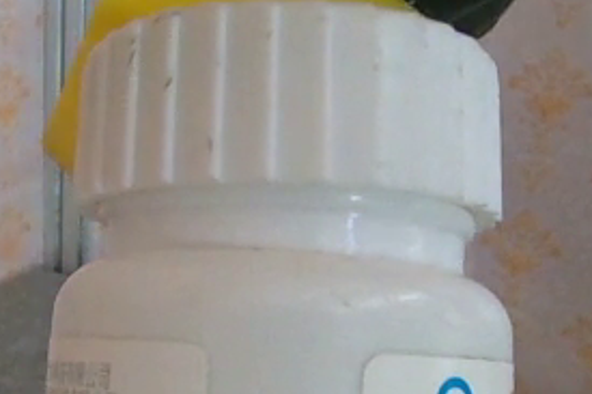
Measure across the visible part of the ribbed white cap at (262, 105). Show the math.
Physical size ≈ 3.7 cm
Edge pixels: (83, 97), (498, 117)
Apparent size = √((498 − 83)² + (117 − 97)²) = 415 px
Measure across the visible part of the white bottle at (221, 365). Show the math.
Physical size ≈ 3.8 cm
Edge pixels: (51, 363), (512, 371)
Apparent size = √((512 − 51)² + (371 − 363)²) = 461 px
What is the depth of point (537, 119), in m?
0.627
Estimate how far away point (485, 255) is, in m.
0.667
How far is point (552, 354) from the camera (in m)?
0.665
